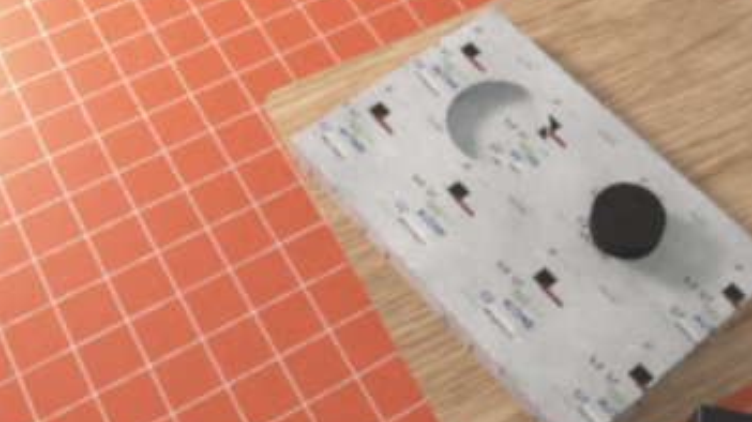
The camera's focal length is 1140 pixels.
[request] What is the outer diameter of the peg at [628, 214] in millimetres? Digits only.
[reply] 36
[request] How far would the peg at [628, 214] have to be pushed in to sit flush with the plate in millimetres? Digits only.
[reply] 12
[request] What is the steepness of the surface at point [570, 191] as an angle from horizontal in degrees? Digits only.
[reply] 0
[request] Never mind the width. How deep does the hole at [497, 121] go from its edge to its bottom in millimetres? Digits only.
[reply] 9
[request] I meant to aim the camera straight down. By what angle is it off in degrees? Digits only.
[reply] 30
